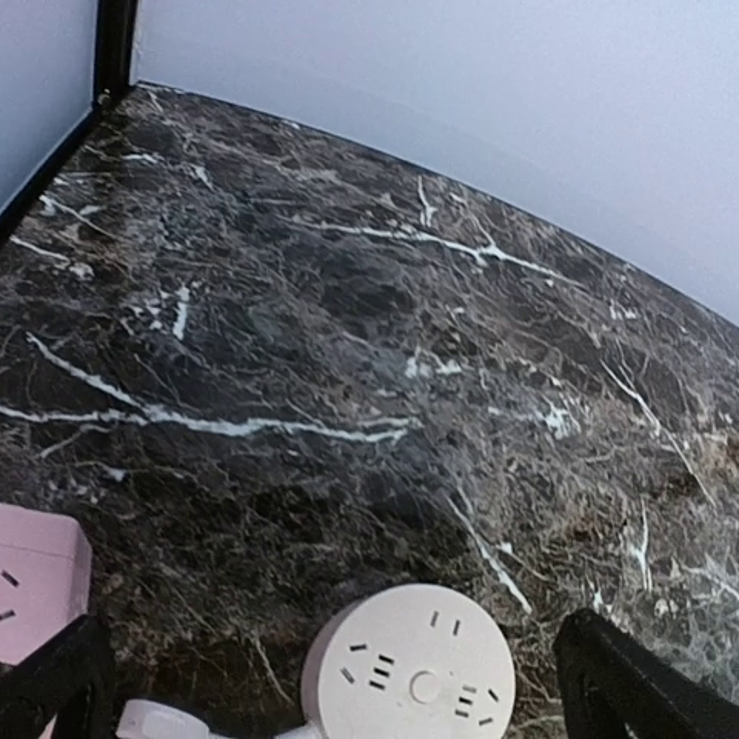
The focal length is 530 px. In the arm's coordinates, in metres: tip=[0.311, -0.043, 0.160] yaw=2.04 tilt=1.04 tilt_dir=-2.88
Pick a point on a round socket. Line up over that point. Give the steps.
Round socket: at (408, 672)
Where the gripper would land: (233, 666)
Gap right in the image: about 0.075 m
Gap up in the image: about -0.003 m
Image right, in the arm's axes = (cos(yaw), sin(yaw)) = (cos(2.04), sin(2.04)) = (-0.452, 0.892)
Image up, in the arm's axes = (-sin(yaw), cos(yaw)) = (-0.892, -0.452)
Move = gap right * image right + gap up * image up = 0.075 * (-0.452, 0.892) + (-0.003) * (-0.892, -0.452) = (-0.031, 0.068) m
Goal = tip + move = (0.311, -0.043) + (-0.031, 0.068) = (0.280, 0.025) m
Length of the move = sqrt((-0.031)^2 + 0.068^2) = 0.075 m
Lined up already (within 0.02 m)? 0.075 >= 0.02, so no
